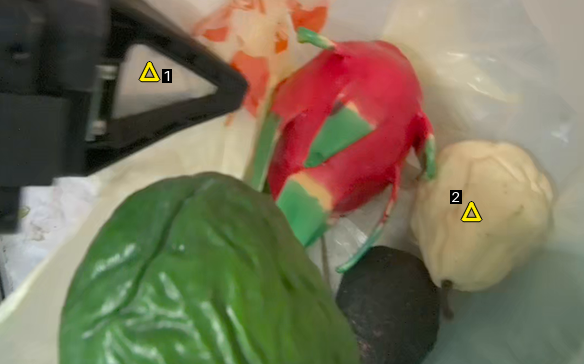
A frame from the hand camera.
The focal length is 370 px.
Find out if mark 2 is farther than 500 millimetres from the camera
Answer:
no
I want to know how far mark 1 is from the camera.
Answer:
122 millimetres
